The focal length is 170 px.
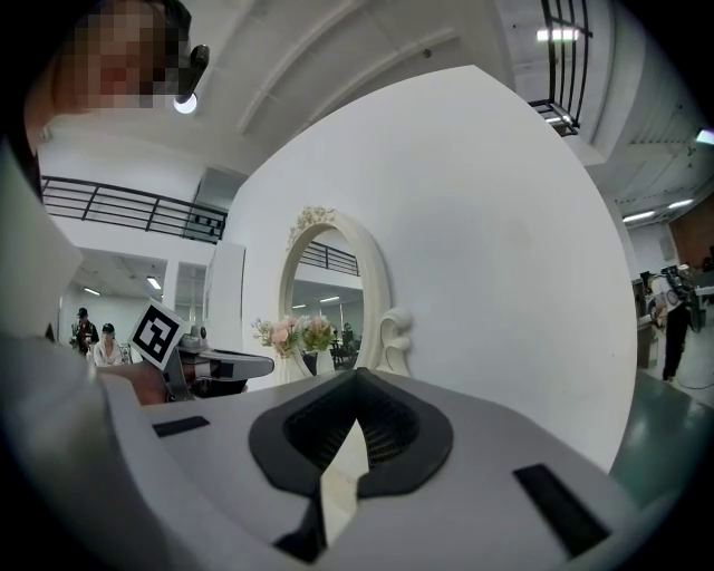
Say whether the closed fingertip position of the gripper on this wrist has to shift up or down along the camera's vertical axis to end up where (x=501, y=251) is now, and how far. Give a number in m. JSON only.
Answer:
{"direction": "up", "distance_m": 0.124}

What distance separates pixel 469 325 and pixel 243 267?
5.205 feet

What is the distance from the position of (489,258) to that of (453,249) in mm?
76

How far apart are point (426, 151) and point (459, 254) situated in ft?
1.049

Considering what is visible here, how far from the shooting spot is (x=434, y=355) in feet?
1.091

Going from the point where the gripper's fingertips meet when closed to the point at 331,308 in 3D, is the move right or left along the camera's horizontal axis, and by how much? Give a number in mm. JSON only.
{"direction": "left", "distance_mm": 86}

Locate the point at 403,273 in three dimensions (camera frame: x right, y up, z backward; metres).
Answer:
(0.110, 0.032, -0.399)

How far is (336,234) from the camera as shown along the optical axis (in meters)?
0.548

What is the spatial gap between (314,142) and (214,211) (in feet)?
11.668

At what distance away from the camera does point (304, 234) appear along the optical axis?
0.628 meters

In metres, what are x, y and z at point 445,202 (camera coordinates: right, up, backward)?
(0.206, 0.199, -0.345)

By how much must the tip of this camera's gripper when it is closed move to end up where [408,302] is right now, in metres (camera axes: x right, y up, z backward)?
(0.126, 0.016, -0.276)

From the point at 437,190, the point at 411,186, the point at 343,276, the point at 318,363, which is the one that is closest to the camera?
the point at 437,190

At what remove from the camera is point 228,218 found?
2.627 m

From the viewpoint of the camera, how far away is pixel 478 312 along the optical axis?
28.9cm

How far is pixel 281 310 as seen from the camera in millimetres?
692

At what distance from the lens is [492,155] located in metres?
0.273

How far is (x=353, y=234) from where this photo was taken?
454mm

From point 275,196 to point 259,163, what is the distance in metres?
4.359

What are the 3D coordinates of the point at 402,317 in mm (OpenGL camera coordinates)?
(98, -67, -362)

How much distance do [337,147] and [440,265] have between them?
71.6cm

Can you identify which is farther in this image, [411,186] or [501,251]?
[411,186]

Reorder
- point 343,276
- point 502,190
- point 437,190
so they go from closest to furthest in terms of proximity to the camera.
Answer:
point 502,190
point 437,190
point 343,276

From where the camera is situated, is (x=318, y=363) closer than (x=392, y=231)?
No

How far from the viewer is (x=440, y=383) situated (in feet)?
1.035

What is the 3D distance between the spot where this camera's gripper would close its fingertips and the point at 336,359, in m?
0.520
